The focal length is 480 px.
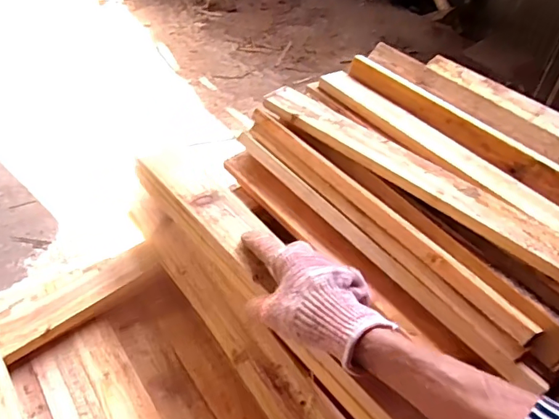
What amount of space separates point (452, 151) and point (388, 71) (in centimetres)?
19.8

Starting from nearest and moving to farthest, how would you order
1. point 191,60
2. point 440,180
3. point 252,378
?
point 252,378, point 440,180, point 191,60

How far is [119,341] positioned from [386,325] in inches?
14.70

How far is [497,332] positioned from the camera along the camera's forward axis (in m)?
0.504

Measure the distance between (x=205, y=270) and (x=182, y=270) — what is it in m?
0.033

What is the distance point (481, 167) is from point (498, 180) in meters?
0.031

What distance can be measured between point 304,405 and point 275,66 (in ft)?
8.253

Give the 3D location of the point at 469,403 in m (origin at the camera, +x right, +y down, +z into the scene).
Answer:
(0.132, 0.135, 0.337)

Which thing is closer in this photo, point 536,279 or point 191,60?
point 536,279

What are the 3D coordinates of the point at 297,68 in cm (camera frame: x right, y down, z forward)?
(10.5, -81.6, 281.7)

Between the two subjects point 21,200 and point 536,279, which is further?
point 21,200

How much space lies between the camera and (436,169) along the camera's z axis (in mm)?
640

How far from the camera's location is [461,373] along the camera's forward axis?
0.352 metres

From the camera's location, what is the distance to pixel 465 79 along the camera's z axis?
2.843 ft

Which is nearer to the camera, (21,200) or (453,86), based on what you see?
(453,86)

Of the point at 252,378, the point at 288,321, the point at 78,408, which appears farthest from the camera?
the point at 78,408

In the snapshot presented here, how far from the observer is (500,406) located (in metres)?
0.333

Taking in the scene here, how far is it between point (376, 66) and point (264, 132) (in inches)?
9.74

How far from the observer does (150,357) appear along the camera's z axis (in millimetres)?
596

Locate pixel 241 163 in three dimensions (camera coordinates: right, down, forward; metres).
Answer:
(-0.060, -0.072, 0.760)

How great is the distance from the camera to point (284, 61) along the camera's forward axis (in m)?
2.829

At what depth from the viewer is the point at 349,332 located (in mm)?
371

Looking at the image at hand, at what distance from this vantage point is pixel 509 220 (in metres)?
0.573
